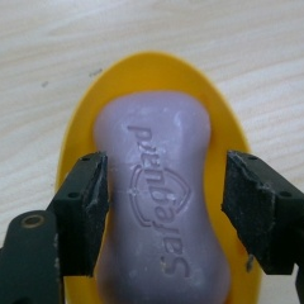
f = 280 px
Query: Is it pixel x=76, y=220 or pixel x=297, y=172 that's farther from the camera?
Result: pixel x=297, y=172
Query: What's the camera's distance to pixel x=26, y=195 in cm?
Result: 15.5
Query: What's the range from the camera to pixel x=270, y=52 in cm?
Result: 17.7
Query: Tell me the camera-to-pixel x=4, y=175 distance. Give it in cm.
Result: 15.7
